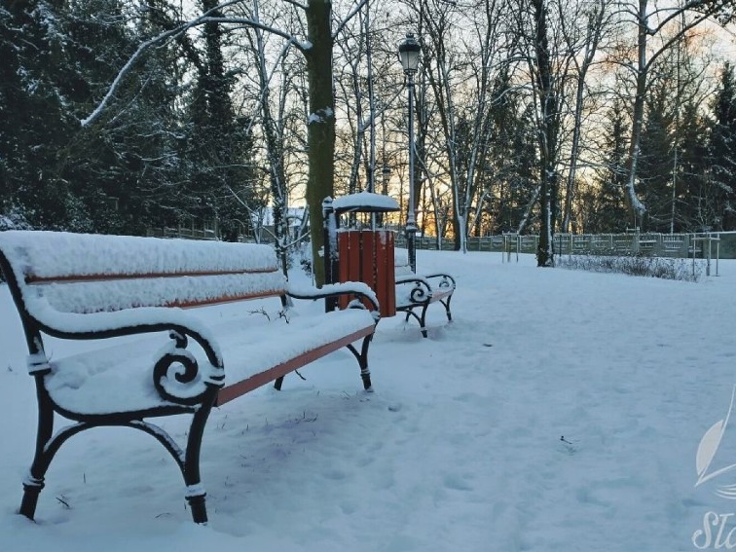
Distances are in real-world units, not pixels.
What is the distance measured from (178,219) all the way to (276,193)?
11.2m

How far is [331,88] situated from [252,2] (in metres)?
8.11

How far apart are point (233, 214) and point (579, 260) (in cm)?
1390

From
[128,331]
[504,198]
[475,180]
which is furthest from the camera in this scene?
[504,198]

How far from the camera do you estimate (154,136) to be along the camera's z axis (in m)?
20.3

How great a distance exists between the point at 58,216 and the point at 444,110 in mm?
18594

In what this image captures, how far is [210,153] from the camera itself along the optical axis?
16.3m

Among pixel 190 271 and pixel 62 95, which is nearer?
pixel 190 271

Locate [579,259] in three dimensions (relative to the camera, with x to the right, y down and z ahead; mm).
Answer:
(7782, -609, 19901)

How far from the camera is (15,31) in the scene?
15373mm

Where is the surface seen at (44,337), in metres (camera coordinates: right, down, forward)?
(-3.15, 0.60, 5.40)

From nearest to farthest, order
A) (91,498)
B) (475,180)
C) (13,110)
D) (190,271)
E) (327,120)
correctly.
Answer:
(91,498) → (190,271) → (327,120) → (13,110) → (475,180)

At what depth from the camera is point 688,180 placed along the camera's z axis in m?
36.6

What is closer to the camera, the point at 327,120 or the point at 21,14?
the point at 327,120

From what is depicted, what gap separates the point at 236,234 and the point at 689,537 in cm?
2356

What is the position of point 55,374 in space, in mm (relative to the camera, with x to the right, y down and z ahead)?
(-1160, 366, 2061)

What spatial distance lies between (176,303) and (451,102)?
25632 mm

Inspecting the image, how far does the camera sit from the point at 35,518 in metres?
2.15

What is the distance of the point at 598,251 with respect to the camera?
27932 millimetres

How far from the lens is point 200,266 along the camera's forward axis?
314cm

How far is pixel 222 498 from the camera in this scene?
7.86ft

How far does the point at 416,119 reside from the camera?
2984 cm

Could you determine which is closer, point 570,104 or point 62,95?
point 62,95
